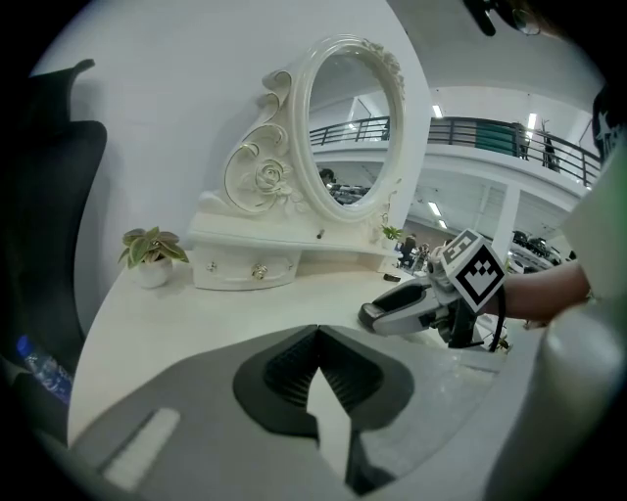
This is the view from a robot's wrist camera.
Q1. Estimate the distance between the camera and the spot at pixel 333,301. Use cm. Digits only.
A1. 27.0

Q2. Estimate how far from the lens the spot at pixel 295,352 is. Use cm. Digits only.
A2. 7.4

Q3. what's the real distance the spot at pixel 451,261 to the spot at pixel 250,335
Use cm. Digits only.
A3. 25.3

Q4. Camera-to-spot at pixel 250,335 range (cm)? Digits only.
A4. 14.9

